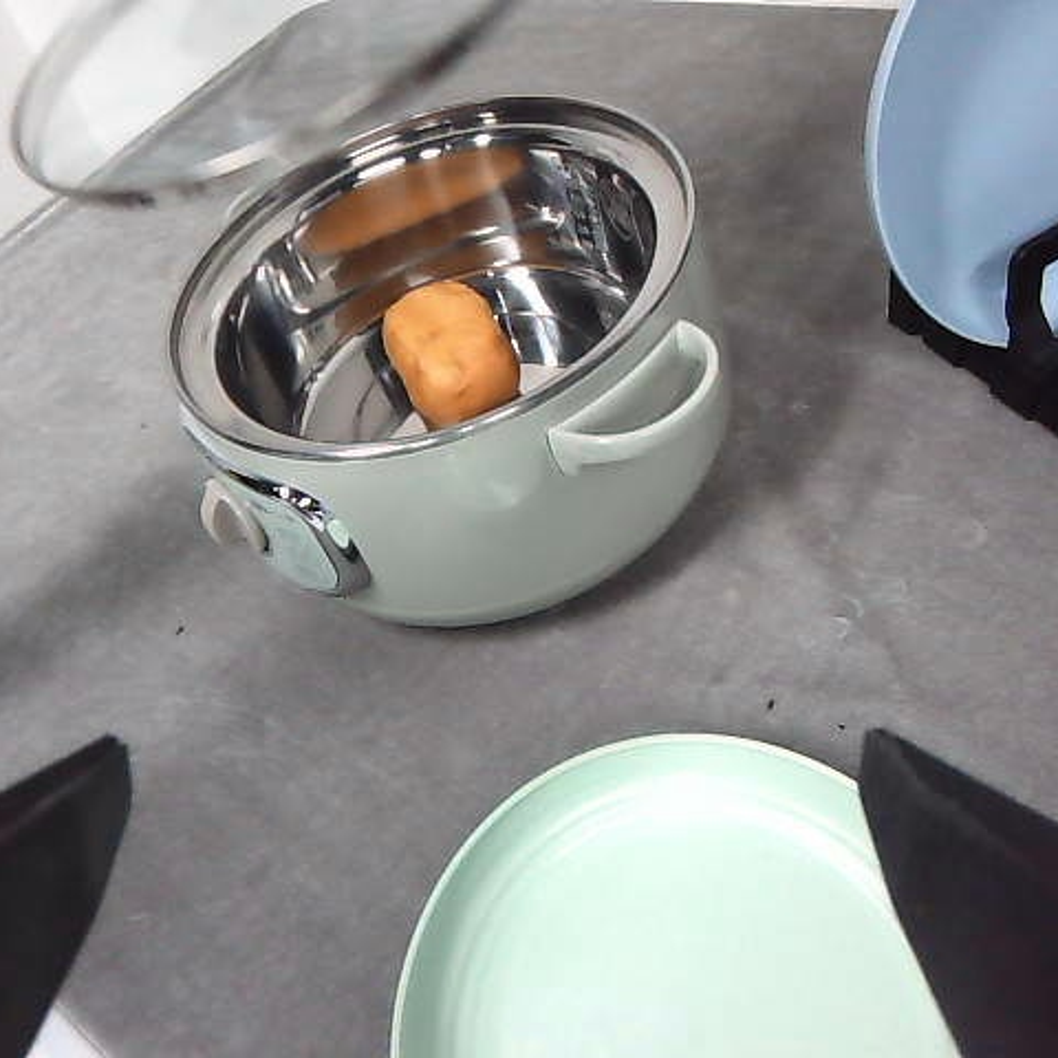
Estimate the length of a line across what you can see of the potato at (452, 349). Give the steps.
True span ≈ 5.3 cm
Edges: (399, 376), (500, 326)
Apparent span = √((500 − 399)² + (376 − 326)²) = 113 px
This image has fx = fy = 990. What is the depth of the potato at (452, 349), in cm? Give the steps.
Depth = focal length × true span / apparent span = 990 × 5.3 / 113 = 46.4 cm
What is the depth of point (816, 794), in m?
0.364
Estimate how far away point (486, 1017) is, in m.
0.356
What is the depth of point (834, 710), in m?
0.400
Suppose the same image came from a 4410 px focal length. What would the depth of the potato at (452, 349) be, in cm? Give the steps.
Depth = focal length × true span / apparent span = 4410 × 5.3 / 113 = 206.8 cm
